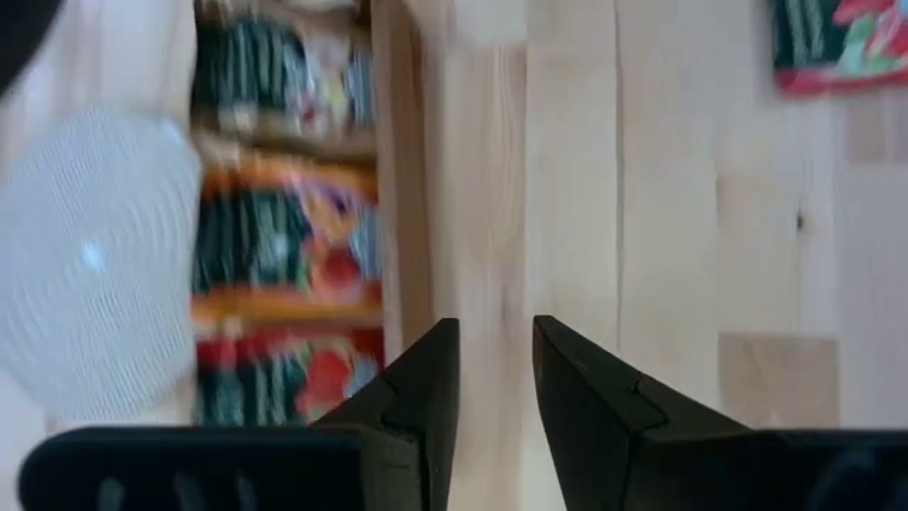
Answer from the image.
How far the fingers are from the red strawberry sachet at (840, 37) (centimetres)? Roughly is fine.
about 21 cm
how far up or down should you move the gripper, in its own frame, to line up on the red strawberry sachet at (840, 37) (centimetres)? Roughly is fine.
up by 8 cm
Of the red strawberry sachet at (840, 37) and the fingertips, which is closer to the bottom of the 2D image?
the fingertips
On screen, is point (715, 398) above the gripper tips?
no
